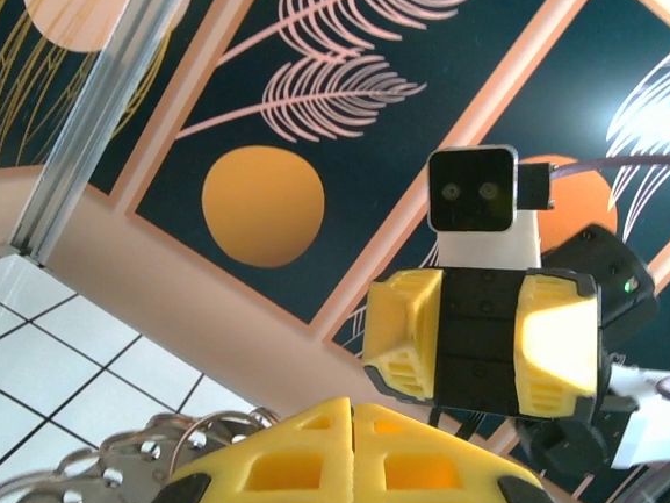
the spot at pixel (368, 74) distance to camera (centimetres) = 61
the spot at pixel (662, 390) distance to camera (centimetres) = 32
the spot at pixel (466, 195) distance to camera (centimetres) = 23
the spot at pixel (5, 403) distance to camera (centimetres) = 43
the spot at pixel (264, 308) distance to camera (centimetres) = 70
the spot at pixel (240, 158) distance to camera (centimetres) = 65
